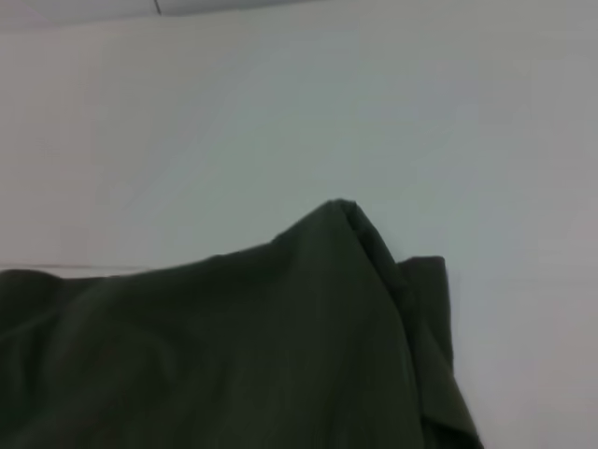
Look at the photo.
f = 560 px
> What's the range from the camera to the spot at (x=442, y=258), in mm? Just the number.
364
> What's the range from the camera to the spot at (x=476, y=108), in mm? Just the number.
517
> What's the range from the camera to the spot at (x=484, y=216), in mm? Just the number.
393
> What's the range from the camera to the spot at (x=57, y=125), in mm? Just the number.
666
> What's the range from the camera to the spot at (x=302, y=105), in mm? Just the number.
591
> What's the range from the camera to the spot at (x=493, y=253), in mm? Just the number.
363
